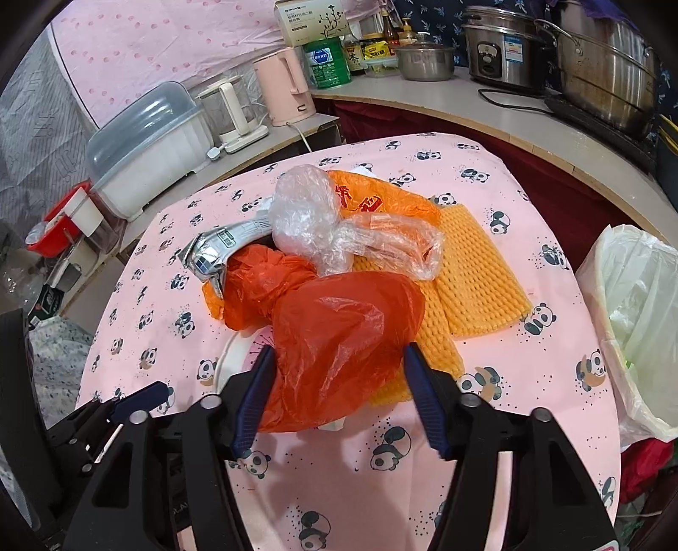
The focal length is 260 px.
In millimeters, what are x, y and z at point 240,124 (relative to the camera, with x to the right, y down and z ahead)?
(-280, -449, 598)

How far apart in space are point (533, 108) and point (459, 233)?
45.1 centimetres

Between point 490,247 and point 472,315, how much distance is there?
7.2cm

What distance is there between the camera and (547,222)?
0.411 m

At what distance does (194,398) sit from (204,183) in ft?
1.807

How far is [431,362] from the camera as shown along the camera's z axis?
15.8 cm

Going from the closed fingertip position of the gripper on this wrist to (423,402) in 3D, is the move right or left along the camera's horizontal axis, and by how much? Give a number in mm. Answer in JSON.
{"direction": "right", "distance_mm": 30}

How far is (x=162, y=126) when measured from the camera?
49.2cm

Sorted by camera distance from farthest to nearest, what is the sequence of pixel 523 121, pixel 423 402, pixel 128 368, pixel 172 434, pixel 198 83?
pixel 198 83
pixel 523 121
pixel 128 368
pixel 423 402
pixel 172 434

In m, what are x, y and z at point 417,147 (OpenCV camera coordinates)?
(0.117, -0.210, 0.352)

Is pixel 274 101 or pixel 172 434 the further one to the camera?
pixel 274 101

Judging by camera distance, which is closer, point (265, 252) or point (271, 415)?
point (271, 415)

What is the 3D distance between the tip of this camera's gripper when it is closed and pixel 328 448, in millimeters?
80

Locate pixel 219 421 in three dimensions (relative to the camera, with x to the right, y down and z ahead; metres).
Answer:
(-0.038, 0.043, 0.069)

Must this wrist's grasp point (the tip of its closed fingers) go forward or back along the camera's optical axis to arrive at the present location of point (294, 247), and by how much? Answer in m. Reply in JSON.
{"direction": "forward", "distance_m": 0.046}

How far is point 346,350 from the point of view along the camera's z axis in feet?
0.352

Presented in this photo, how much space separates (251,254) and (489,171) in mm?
301

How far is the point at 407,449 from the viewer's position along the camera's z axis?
0.143 m

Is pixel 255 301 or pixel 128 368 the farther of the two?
pixel 128 368

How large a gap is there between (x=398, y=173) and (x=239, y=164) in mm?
442

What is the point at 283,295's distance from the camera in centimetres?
14.9

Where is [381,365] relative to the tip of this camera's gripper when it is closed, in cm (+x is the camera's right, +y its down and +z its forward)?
(1.7, -0.1, -1.6)

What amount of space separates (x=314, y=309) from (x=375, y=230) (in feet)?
0.302

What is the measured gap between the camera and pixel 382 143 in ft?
1.271

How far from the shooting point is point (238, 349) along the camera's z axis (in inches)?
6.70

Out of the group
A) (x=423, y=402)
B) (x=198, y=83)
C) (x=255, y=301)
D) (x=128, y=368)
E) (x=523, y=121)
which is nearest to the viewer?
(x=423, y=402)

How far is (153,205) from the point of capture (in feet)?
1.958
